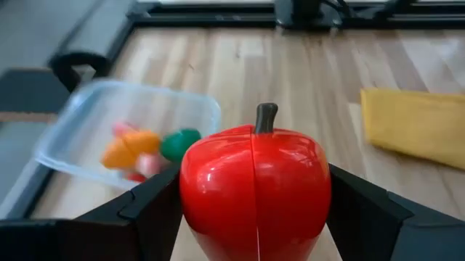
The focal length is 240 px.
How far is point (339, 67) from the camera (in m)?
0.415
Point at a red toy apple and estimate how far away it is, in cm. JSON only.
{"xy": [256, 182], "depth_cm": 6.9}
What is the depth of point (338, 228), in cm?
8.6
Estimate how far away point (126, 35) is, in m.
0.482
